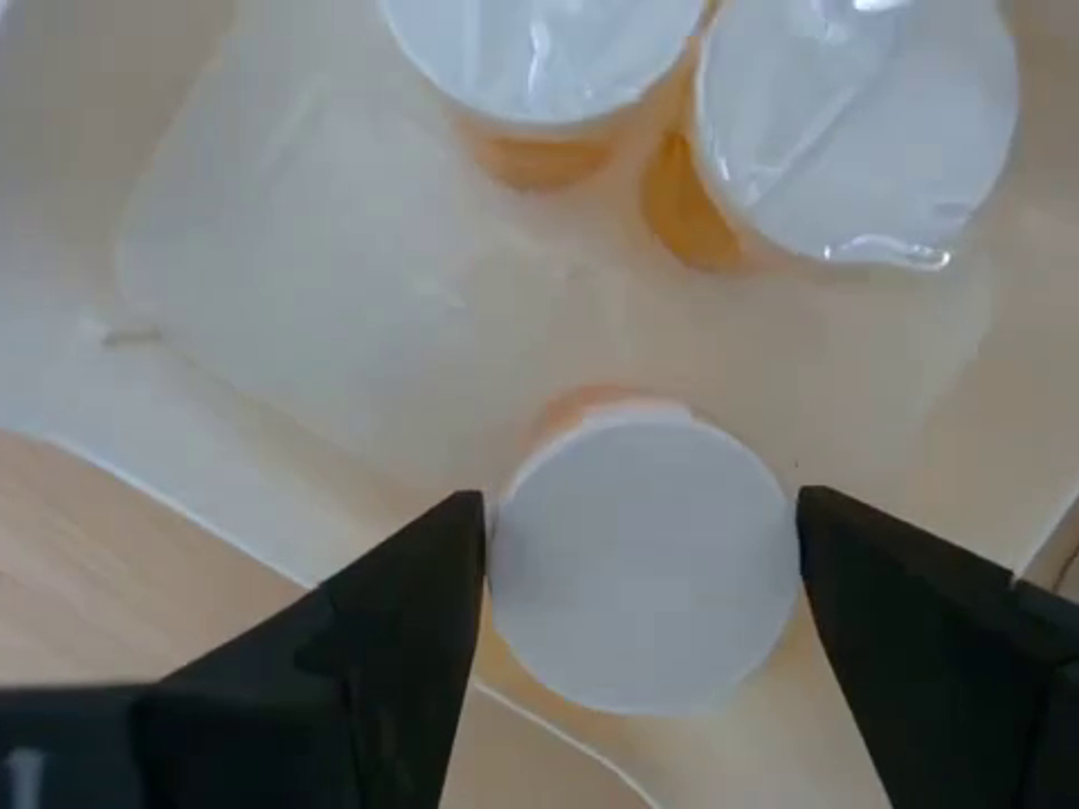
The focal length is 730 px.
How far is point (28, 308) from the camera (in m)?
0.163
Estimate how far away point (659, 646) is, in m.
0.106
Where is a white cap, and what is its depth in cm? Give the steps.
Position in the image: (644, 562)
Opposite edges: (563, 696), (722, 432)
Apparent span = √((722 - 563)² + (696 - 432)²) = 308 px
True span ≈ 4.5 cm
Distance = focal length · true span / apparent span = 730 · 4.5 / 308 = 10.7 cm
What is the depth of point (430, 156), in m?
0.163
